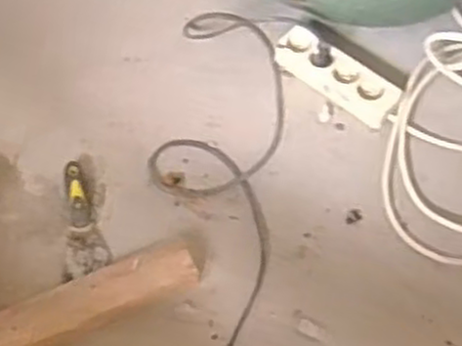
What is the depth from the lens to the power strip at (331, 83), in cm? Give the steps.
Edge pixels: (281, 35), (393, 113)
Actual span parallel to the image plane ≈ 20.5 cm
Span in pixels = √((393 − 281)² + (113 − 35)²) = 136 px
Focal length ≈ 730 px
Distance = focal length × actual span / span in pixels = 730 × 20.5 / 136 = 110.0 cm
